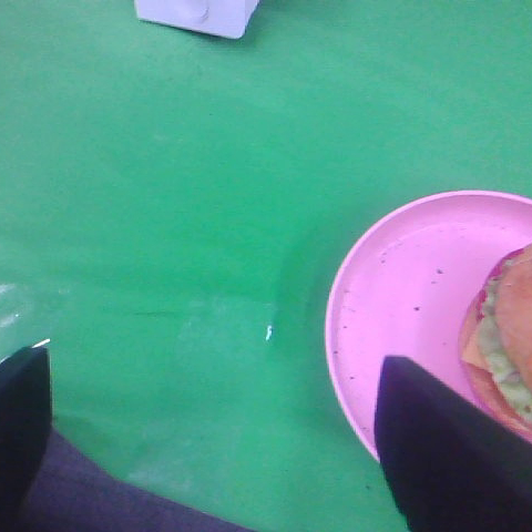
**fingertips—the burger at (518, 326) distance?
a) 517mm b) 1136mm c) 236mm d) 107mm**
c

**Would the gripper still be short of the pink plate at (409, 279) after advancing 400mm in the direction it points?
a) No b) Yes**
a

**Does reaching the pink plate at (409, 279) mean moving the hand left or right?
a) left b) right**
b

